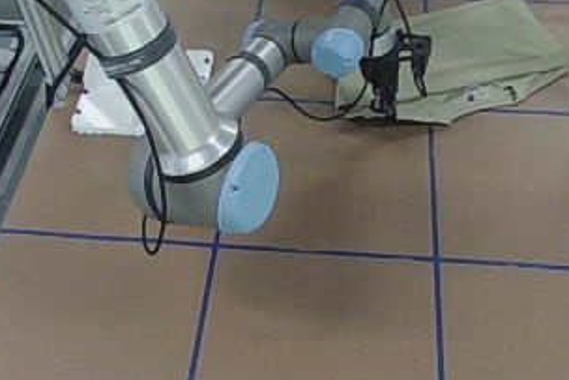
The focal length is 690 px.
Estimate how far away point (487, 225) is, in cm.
129.4
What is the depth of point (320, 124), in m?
1.44
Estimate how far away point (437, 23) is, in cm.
162.5
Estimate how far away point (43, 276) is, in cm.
121.9
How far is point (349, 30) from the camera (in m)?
1.10
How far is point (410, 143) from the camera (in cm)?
140.6
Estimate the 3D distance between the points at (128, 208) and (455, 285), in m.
0.62
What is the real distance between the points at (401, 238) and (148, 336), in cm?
48.3
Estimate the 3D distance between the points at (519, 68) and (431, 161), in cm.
35.5
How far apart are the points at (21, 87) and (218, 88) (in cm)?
185.8
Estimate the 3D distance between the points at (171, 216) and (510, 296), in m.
0.62
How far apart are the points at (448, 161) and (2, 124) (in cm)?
179.6
